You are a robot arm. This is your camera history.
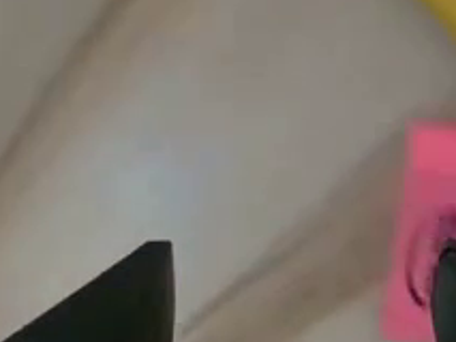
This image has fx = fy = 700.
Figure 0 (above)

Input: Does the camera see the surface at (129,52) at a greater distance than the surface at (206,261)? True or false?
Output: False.
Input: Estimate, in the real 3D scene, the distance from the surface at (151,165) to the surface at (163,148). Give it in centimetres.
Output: 0.5 centimetres.
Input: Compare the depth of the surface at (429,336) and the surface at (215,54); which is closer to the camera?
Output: The surface at (215,54).
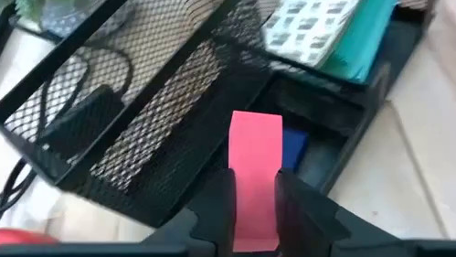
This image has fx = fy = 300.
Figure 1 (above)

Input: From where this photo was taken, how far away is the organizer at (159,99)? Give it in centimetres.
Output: 10.2 centimetres.
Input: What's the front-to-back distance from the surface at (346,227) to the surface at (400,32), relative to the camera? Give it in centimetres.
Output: 12.9 centimetres.
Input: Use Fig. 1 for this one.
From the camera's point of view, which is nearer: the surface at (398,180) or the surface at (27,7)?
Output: The surface at (398,180).
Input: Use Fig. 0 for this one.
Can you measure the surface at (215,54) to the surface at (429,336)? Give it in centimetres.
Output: 8.5 centimetres.
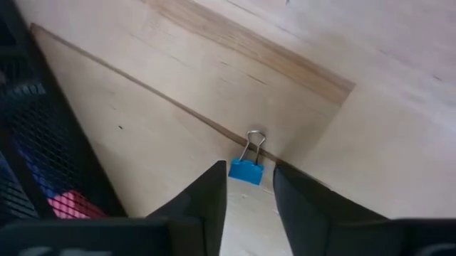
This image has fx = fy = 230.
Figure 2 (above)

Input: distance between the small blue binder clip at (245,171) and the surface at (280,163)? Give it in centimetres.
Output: 1.6 centimetres.
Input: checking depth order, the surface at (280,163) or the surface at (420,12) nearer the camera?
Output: The surface at (420,12).
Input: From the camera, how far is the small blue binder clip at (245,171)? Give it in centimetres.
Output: 10.2 centimetres.
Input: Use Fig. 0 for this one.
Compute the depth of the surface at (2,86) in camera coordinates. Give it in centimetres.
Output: 14.5 centimetres.
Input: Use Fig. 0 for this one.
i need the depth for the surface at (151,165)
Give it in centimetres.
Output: 15.1 centimetres.
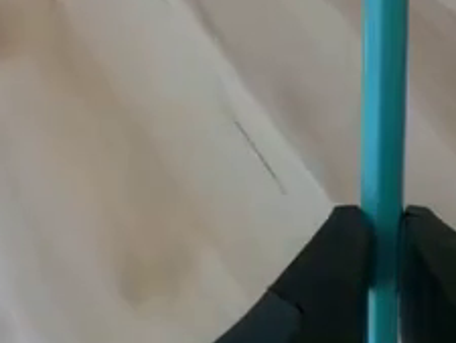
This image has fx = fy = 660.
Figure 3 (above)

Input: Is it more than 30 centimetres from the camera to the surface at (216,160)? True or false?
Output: False.
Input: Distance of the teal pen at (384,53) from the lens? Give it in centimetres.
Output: 9.4 centimetres.
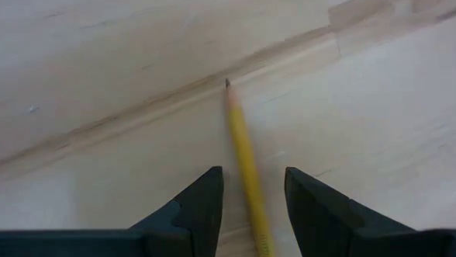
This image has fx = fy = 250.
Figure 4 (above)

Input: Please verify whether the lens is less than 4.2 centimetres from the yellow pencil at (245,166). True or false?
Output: False.
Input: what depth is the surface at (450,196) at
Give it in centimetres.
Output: 11.0 centimetres.
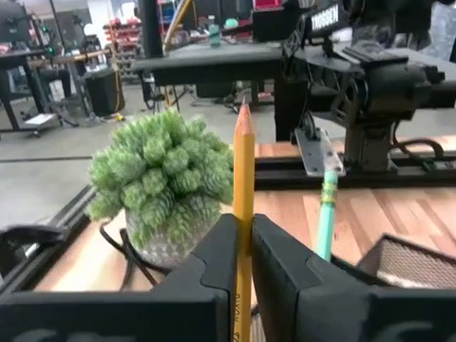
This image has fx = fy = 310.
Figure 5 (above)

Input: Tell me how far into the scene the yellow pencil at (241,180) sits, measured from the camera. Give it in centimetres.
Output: 10.2 centimetres.
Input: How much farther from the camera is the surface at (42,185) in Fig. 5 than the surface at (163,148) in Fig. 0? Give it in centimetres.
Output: 229.9 centimetres.
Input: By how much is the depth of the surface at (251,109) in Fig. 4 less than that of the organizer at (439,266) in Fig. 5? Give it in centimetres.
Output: 13.0 centimetres.
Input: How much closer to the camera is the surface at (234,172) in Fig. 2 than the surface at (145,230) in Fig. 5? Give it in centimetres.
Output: 14.2 centimetres.
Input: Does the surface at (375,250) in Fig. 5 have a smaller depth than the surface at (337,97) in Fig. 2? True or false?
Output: False.
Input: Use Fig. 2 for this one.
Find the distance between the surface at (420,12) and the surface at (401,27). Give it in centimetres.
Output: 0.6 centimetres.
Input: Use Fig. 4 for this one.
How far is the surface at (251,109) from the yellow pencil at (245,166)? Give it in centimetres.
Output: 2.2 centimetres.
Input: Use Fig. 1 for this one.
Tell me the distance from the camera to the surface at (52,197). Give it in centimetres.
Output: 20.9 centimetres.
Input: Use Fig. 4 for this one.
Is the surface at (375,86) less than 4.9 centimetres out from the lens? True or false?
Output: False.
